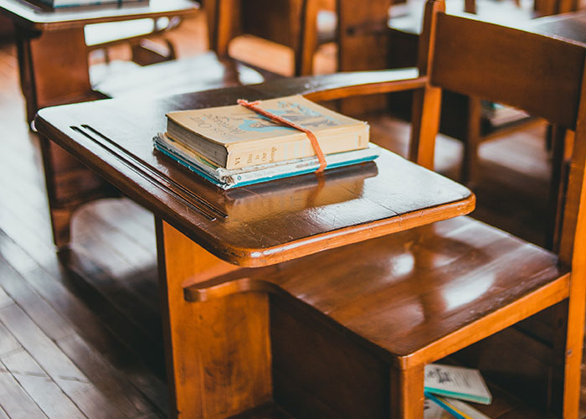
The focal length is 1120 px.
physical length of the tan book cover at (265, 134):
0.7 feet.
